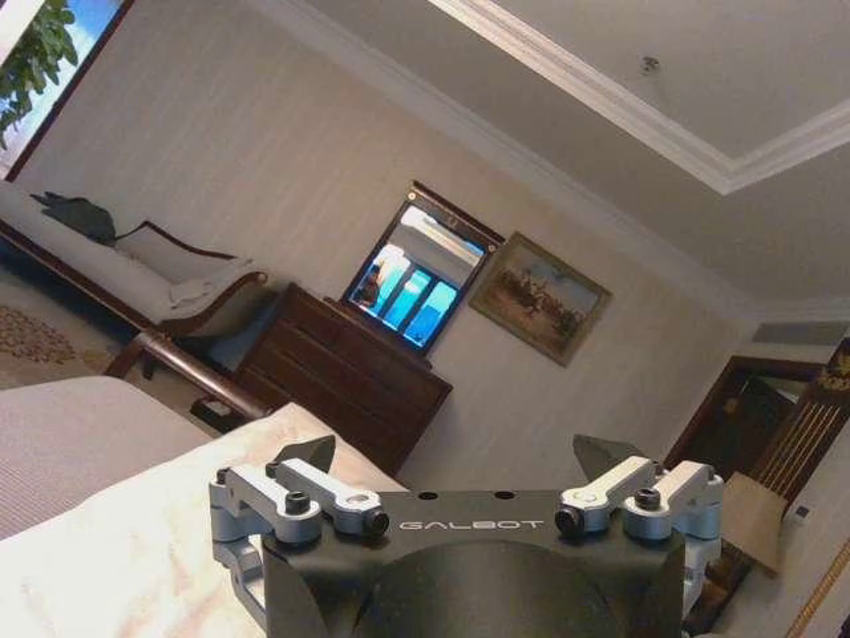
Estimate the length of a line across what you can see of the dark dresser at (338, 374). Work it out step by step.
True size ≈ 110.3 cm
Opposite edges: (265, 330), (425, 427)
Size in pixels = sqrt((425 - 265)^2 + (427 - 330)^2) = 187 px
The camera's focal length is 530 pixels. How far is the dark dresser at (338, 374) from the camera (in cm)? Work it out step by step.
Distance = focal length * true size / size in pixels = 530 * 110.3 / 187 = 312.6 cm
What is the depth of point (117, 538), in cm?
69.6
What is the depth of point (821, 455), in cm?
243.0
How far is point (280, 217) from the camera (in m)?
3.581
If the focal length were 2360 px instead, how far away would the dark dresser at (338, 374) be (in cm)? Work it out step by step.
Distance = focal length * true size / size in pixels = 2360 * 110.3 / 187 = 1392.0 cm
